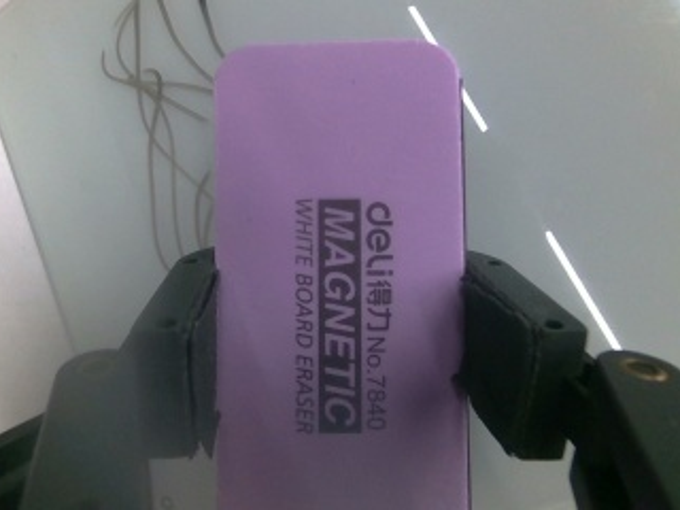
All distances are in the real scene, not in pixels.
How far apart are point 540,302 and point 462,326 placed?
0.013 m

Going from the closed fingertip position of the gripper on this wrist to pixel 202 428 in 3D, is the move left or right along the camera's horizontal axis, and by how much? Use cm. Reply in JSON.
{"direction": "left", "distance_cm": 1.9}

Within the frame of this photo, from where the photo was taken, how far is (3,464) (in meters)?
0.059

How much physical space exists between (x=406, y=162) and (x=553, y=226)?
0.175ft

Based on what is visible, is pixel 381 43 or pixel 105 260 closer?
pixel 381 43

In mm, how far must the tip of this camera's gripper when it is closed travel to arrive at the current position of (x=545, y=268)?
51

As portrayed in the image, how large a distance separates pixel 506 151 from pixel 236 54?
7.0 centimetres

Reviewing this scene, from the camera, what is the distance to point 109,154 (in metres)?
0.142

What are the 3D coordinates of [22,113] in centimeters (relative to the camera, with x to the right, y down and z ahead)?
(-11.2, -5.0, 15.1)

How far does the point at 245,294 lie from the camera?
7.8 centimetres

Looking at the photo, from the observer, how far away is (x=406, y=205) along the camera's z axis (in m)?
0.080

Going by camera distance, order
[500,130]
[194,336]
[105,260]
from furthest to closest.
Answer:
[105,260], [500,130], [194,336]

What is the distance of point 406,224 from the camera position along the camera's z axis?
80 mm

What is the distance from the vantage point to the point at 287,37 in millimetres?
127

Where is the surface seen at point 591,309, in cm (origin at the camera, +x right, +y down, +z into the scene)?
(5.8, 1.3, 11.4)

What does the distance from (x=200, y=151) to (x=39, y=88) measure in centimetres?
7.0

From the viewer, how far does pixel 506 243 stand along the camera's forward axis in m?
0.117

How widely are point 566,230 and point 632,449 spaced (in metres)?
0.069

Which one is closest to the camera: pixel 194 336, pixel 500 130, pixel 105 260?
pixel 194 336

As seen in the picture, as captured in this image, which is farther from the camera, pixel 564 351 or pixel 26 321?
pixel 26 321

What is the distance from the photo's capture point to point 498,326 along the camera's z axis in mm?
74

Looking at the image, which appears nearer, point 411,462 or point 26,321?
point 411,462

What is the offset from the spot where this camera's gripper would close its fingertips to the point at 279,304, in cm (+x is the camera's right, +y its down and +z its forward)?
(-0.8, 0.0, -3.4)

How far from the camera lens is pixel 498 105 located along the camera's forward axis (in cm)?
11.8

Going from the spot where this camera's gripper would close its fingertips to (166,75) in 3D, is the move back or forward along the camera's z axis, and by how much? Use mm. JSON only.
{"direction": "forward", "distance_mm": 24}

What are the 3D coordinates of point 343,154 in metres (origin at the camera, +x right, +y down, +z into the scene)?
(0.000, -0.017, 0.080)

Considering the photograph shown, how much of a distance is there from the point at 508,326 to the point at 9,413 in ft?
0.446
